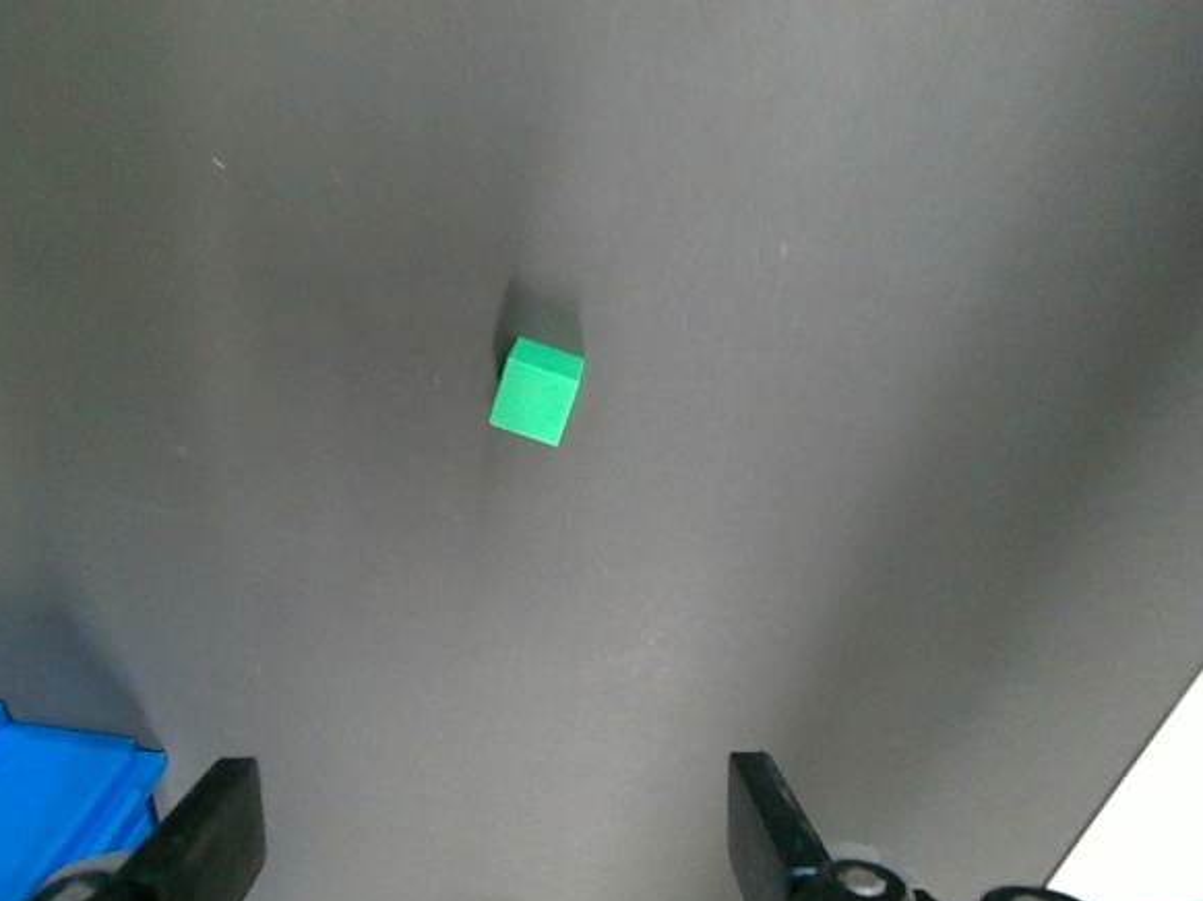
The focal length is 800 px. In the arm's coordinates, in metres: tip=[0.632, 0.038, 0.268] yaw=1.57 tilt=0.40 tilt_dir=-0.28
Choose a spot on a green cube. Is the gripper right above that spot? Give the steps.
Green cube: pixel (538, 383)
Going straight down, the gripper lands at: (586, 383)
Gap right in the picture ~ -0.020 m
Gap up in the picture ~ 0.010 m
Picture right, in the arm's axes = (cos(yaw), sin(yaw)) = (cos(1.57), sin(1.57)) = (0.001, 1.000)
Picture up, in the arm's axes = (-sin(yaw), cos(yaw)) = (-1.000, 0.001)
Move = gap right * picture right + gap up * picture up = -0.020 * (0.001, 1.000) + 0.010 * (-1.000, 0.001) = (-0.010, -0.020) m
Target = tip + move = (0.632, 0.038) + (-0.010, -0.020) = (0.622, 0.018) m
Distance to move = sqrt((-0.010)**2 + (-0.020)**2) = 0.022 m
Lined up (within 0.02 m)? 0.022 >= 0.02, so no
